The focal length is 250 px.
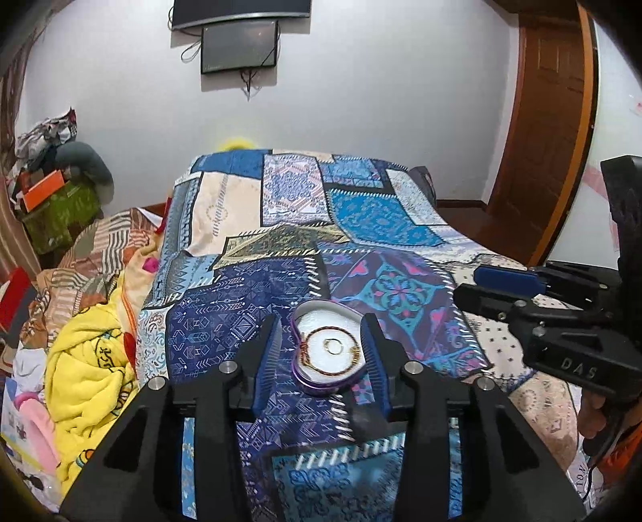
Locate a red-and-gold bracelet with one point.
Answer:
(317,330)

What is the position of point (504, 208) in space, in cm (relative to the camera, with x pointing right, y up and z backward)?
(158.9, 43.5, -168.7)

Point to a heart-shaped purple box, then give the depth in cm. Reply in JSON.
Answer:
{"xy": [321, 384], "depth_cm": 20.1}

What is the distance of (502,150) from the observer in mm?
1561

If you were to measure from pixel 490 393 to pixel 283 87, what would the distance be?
1463mm

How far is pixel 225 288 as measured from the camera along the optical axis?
29.6cm

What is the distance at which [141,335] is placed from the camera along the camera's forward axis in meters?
0.269

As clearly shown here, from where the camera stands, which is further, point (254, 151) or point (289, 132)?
point (289, 132)

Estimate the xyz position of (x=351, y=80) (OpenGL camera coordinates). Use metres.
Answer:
(0.169, 1.030, -1.154)

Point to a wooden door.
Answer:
[550, 121]

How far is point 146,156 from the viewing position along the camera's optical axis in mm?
1103

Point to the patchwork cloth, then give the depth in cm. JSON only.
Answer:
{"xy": [361, 209], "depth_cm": 64.8}

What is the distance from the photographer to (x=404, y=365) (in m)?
0.076

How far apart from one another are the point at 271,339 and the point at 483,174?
237.9cm

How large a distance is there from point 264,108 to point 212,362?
52.85 inches

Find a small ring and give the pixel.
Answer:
(333,346)

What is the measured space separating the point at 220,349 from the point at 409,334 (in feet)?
0.738

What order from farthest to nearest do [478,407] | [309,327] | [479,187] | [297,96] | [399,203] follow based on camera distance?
[479,187] > [297,96] > [399,203] > [309,327] > [478,407]

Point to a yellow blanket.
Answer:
(88, 361)

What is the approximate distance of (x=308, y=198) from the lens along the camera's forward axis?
2.091 ft

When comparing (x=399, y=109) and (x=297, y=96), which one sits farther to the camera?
(x=399, y=109)

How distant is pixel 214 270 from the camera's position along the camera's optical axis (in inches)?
13.15

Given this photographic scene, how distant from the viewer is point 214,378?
0.072 m
